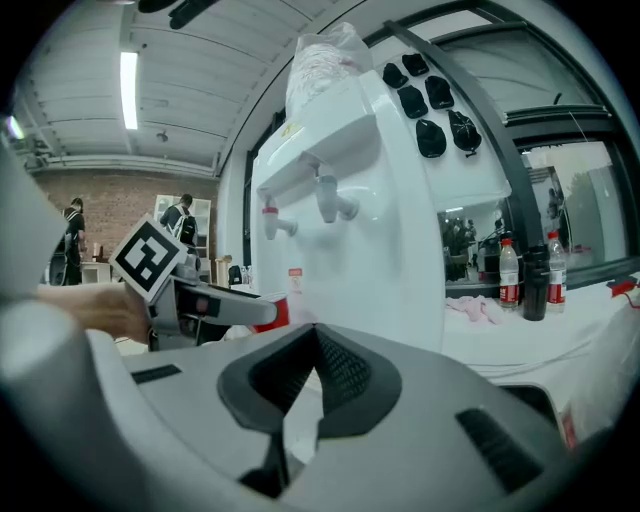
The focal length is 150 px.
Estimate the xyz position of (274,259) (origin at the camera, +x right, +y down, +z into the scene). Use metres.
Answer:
(-0.088, 0.016, 0.281)

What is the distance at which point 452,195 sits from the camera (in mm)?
535

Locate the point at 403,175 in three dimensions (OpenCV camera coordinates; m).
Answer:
(0.073, -0.066, 0.115)

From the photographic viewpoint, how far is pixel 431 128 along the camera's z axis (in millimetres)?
509

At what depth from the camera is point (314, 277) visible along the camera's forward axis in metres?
0.219

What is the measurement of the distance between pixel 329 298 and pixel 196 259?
0.622 ft

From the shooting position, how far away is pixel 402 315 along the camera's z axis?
0.136m

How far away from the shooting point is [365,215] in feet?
0.555

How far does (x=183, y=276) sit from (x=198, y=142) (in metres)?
3.385

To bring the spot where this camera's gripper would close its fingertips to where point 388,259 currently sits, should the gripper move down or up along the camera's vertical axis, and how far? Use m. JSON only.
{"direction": "up", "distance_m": 0.044}

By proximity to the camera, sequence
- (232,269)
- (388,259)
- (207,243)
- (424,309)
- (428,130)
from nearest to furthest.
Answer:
(424,309)
(388,259)
(428,130)
(232,269)
(207,243)

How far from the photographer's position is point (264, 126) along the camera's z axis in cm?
176.3

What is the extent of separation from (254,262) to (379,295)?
0.748 feet

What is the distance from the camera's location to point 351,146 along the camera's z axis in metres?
0.169

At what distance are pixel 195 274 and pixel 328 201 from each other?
0.176 meters

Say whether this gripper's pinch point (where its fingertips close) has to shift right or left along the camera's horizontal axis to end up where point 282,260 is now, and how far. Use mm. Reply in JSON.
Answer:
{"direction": "left", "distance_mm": 62}

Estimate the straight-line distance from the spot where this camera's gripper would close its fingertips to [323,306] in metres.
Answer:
0.102

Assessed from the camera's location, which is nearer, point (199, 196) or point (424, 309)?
point (424, 309)

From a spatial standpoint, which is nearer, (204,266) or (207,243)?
(204,266)

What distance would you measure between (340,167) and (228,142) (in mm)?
3128

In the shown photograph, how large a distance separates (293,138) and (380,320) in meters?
0.277

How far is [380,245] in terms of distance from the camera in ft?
0.512

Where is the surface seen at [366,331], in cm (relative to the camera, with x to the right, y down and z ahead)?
(5.4, 9.5, 16.1)

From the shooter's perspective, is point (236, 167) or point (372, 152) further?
point (236, 167)

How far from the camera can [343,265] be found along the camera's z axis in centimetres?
18.7

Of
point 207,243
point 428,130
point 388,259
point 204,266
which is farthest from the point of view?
point 207,243

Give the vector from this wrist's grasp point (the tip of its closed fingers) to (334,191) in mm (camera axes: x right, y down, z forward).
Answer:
(21, -113, 40)
